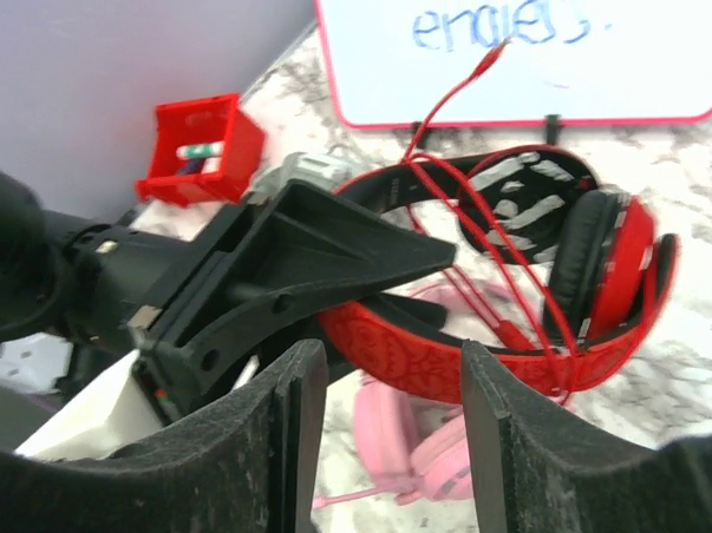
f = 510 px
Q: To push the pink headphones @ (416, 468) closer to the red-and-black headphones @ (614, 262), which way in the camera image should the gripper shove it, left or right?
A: Right
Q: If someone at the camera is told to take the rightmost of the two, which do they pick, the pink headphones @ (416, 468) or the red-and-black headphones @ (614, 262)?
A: The red-and-black headphones
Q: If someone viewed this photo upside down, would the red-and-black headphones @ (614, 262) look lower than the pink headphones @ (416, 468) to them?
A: Yes
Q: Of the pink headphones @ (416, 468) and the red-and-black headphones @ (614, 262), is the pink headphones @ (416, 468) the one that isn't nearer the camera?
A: Yes
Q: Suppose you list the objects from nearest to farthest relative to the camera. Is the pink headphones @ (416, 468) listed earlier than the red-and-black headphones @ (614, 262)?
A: No
